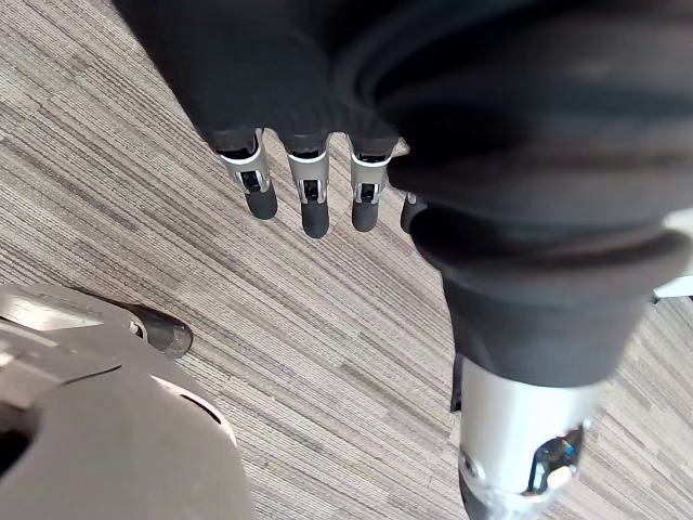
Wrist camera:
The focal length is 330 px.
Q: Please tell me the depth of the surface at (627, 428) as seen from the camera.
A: 814 mm
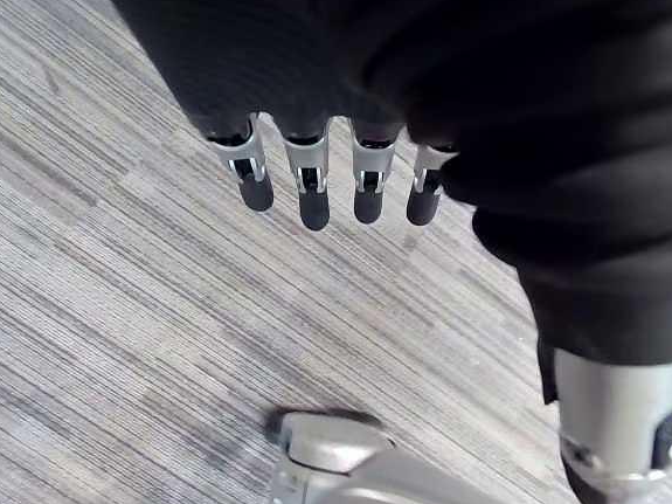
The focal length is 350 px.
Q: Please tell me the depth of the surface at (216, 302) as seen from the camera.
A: 515 mm
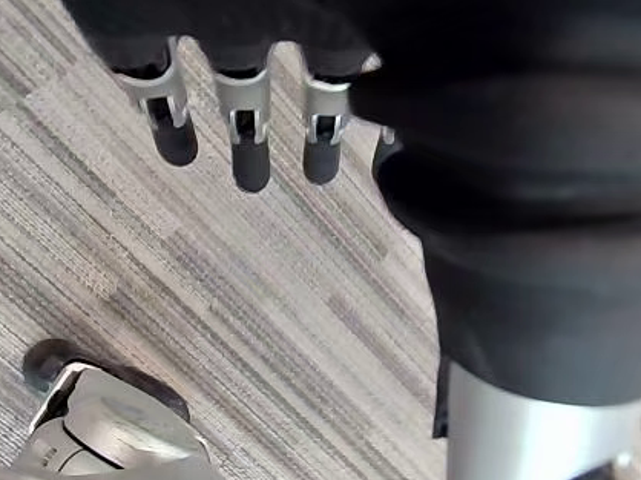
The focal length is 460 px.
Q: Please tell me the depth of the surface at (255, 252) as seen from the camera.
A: 621 mm
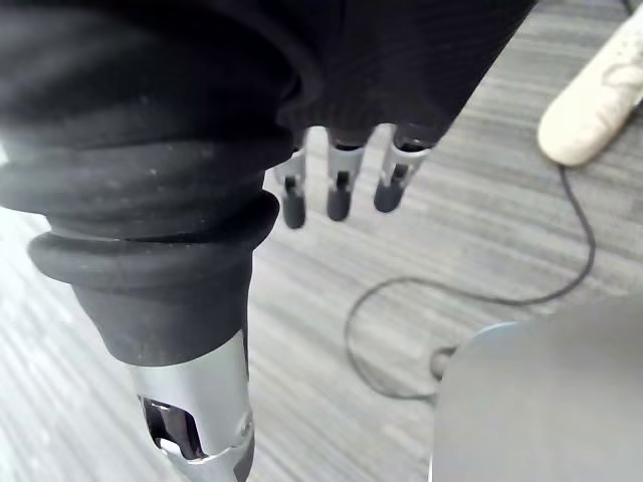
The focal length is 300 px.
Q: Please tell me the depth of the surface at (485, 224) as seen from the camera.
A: 537 mm
